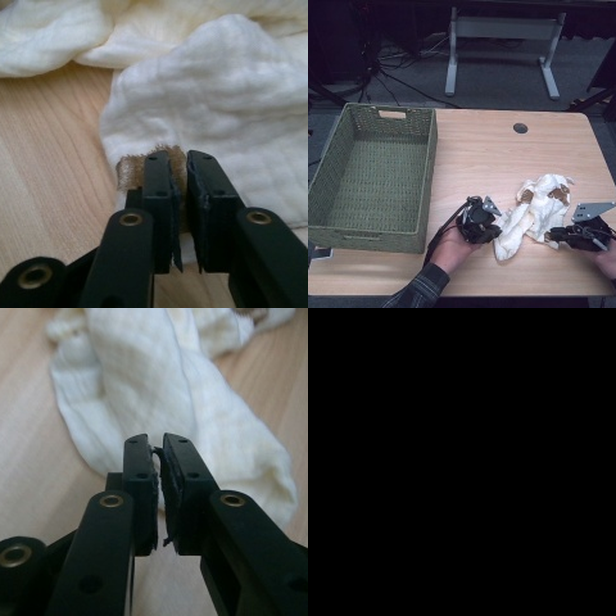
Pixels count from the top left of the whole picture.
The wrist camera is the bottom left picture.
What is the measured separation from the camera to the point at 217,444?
0.580 ft

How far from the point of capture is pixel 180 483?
3.15 inches

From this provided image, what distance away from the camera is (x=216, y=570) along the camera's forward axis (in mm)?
68

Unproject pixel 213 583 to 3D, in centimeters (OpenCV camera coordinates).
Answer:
(1.4, 2.9, 6.8)

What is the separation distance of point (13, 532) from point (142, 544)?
0.097 metres

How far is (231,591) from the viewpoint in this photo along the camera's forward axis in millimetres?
63

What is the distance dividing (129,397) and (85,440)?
1.46 inches

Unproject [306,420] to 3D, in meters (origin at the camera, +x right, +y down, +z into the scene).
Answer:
(0.107, -0.029, 0.203)

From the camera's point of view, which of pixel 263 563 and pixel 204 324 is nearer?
pixel 263 563

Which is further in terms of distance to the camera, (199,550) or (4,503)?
(4,503)

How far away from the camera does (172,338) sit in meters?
0.159

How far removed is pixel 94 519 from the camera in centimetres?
6.2

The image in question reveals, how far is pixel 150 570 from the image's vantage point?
0.499 feet

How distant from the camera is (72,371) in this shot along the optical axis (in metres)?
0.180

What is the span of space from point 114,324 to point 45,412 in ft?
0.221

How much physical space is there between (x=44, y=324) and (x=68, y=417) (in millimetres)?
78

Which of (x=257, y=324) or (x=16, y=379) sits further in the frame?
(x=257, y=324)
